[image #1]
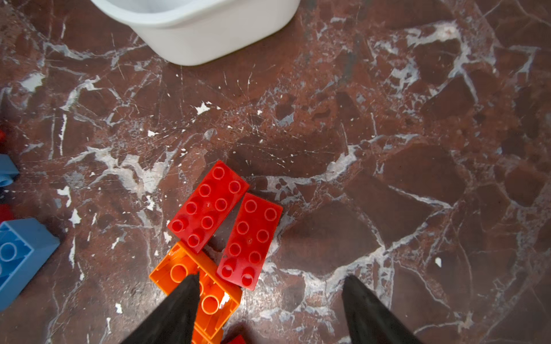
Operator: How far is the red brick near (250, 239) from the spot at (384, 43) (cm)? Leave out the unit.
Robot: 20.5
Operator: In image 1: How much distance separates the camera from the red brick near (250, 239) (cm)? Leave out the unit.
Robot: 14.8
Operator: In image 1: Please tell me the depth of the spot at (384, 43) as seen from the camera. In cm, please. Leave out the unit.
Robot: 18.1
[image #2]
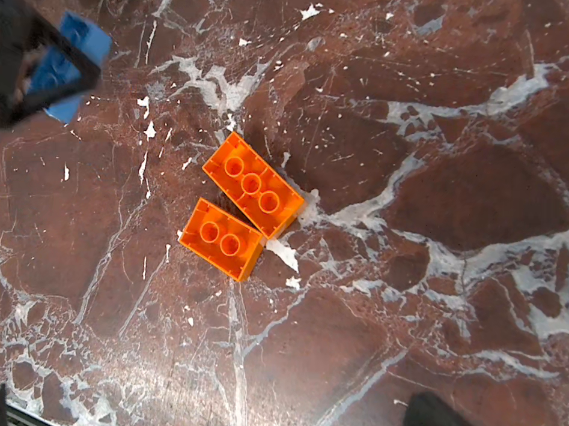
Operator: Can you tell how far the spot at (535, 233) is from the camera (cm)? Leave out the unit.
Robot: 25.5
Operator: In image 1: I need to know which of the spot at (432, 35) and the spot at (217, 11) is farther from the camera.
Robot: spot at (432, 35)
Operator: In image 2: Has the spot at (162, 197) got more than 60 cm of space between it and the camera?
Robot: No.
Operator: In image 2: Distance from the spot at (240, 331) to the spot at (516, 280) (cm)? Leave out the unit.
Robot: 15.9
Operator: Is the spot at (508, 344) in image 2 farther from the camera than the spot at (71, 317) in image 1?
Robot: Yes.
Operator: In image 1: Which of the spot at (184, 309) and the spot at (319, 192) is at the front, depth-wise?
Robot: spot at (184, 309)
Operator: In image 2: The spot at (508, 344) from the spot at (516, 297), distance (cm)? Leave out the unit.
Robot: 2.4
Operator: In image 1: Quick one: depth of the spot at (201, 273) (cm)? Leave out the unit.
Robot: 14.9
